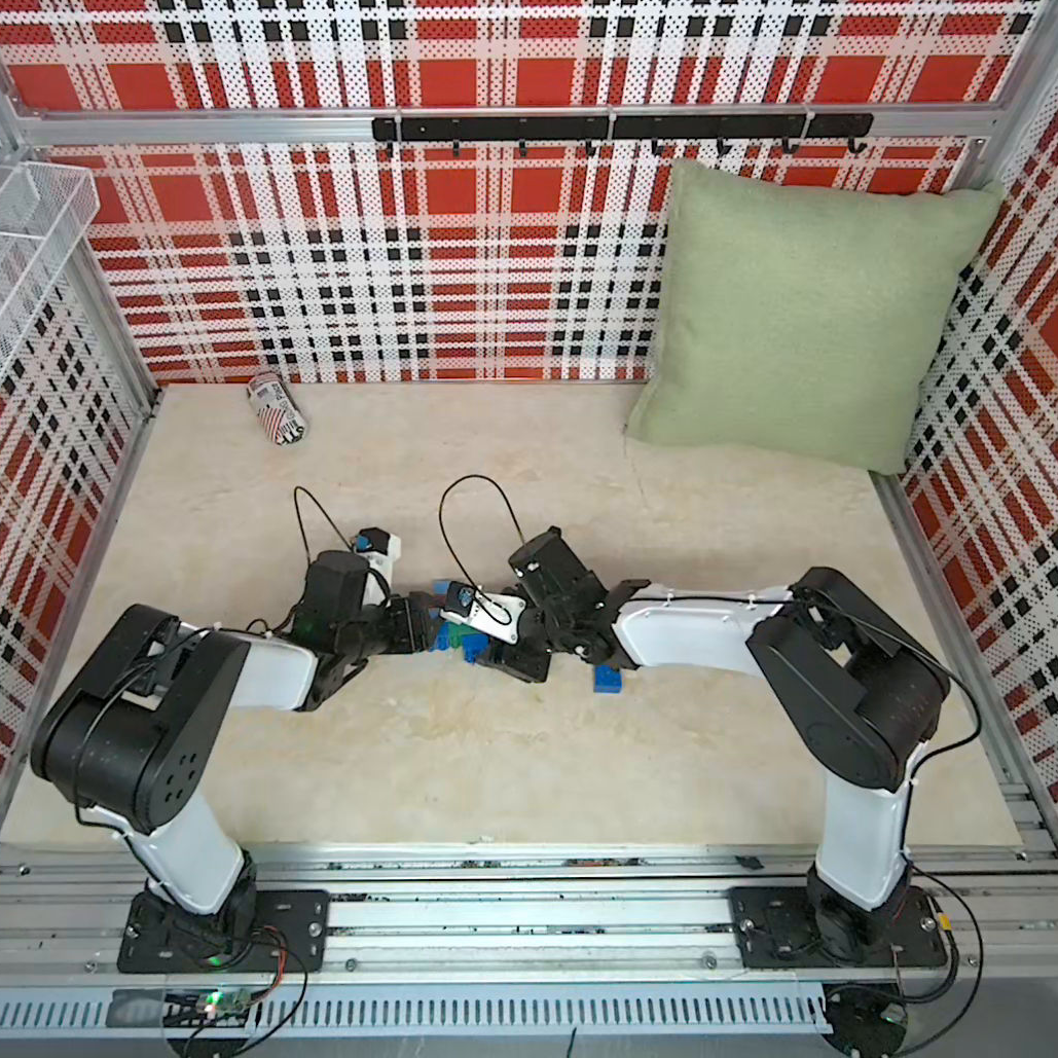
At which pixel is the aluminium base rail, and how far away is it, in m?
(427, 953), 0.742 m
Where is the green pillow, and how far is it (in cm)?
(779, 297), 98.6 cm
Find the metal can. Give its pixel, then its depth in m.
(283, 421), 1.157 m
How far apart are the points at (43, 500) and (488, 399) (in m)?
0.667
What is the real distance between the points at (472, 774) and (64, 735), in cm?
49.5
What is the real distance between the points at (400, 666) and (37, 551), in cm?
50.1
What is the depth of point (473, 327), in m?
1.211
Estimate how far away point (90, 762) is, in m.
0.470
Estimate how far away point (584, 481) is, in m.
1.117
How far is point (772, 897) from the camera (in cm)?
76.2
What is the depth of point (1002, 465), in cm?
95.0
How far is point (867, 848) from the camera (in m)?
0.589
